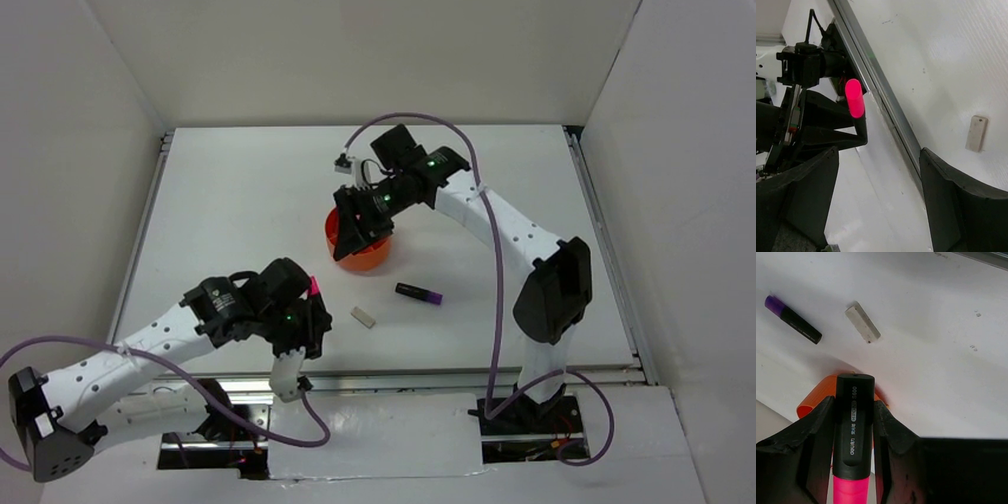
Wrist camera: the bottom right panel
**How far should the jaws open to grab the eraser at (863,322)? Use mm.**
23 millimetres

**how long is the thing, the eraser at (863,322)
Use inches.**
2.2 inches

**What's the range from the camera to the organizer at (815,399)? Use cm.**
35.2 centimetres

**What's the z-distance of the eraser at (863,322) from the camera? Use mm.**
287 millimetres

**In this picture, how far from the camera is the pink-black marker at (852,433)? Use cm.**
14.4 centimetres

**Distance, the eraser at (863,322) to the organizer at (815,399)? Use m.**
0.145 metres

